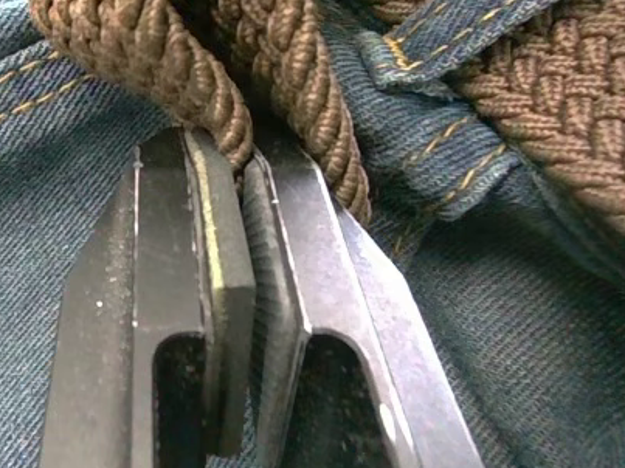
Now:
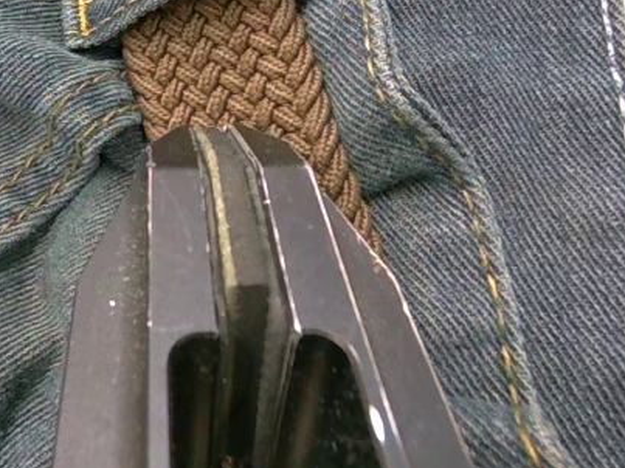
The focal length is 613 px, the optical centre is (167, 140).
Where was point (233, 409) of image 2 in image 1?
on the gripper
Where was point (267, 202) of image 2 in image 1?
moved
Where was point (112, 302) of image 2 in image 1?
on the gripper
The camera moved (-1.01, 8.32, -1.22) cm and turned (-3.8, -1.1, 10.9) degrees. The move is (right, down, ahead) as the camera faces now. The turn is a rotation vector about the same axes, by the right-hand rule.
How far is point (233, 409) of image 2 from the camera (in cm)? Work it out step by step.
In image 1: it moves with the camera, so can't triangulate
Estimated depth ≈ 6.5 cm
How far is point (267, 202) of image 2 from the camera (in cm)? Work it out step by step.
In image 1: it moved, so can't triangulate
Estimated depth ≈ 6.8 cm
